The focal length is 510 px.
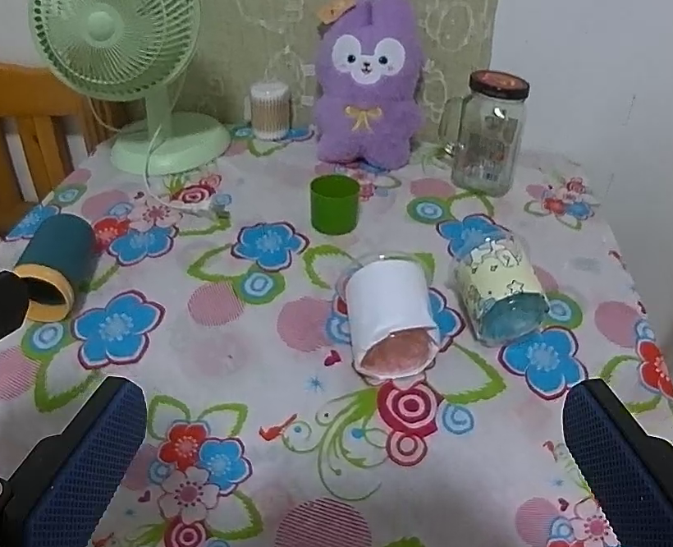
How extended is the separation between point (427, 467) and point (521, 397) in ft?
0.329

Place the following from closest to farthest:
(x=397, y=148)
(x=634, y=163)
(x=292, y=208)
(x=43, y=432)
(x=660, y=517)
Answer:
(x=660, y=517) → (x=43, y=432) → (x=292, y=208) → (x=397, y=148) → (x=634, y=163)

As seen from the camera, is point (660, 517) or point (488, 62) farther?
point (488, 62)

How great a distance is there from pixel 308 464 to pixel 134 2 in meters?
0.475

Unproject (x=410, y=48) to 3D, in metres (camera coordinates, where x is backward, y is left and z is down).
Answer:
(-0.590, -0.093, -0.283)

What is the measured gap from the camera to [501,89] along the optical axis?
0.515 metres

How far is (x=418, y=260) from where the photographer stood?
501 mm

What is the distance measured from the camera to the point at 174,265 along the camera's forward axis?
48.5 centimetres

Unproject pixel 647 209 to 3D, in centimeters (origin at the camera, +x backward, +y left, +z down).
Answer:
(-72.8, -52.2, -10.1)

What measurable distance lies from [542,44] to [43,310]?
0.687 m

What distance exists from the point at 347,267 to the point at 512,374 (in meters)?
0.188

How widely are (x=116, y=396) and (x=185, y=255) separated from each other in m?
0.412

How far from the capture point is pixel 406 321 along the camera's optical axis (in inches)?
13.81

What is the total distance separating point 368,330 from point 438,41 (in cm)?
46.3

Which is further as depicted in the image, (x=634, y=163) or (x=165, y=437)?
(x=634, y=163)

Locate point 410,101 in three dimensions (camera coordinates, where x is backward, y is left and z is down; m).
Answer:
(-0.615, -0.094, -0.219)

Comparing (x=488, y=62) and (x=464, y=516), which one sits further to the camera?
(x=488, y=62)

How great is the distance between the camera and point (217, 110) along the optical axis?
2.442 feet

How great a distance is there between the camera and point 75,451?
0.275ft

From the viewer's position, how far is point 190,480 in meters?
0.313

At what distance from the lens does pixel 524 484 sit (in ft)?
1.022

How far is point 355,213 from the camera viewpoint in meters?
0.534

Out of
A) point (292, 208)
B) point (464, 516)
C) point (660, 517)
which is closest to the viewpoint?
point (660, 517)
